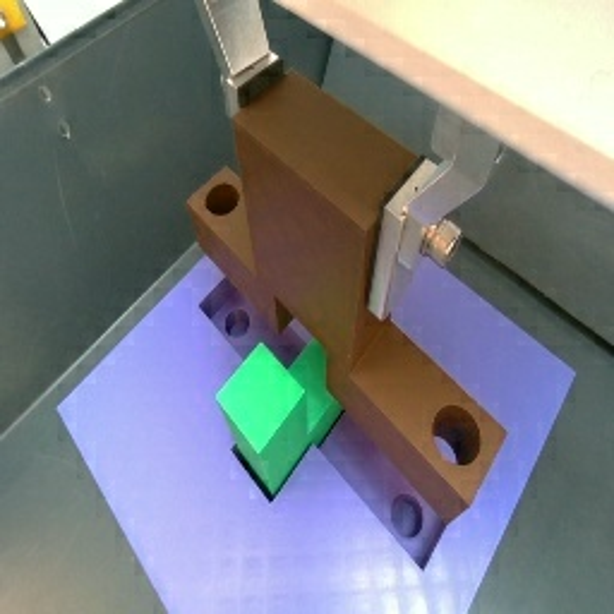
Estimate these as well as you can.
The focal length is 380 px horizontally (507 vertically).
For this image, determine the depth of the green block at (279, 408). Roughly 16.9cm.
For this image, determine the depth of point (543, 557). Roughly 23.3cm.
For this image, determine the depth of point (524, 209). Roughly 30.5cm.
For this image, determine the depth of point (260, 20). Roughly 13.5cm.
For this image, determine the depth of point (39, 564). Roughly 24.5cm.
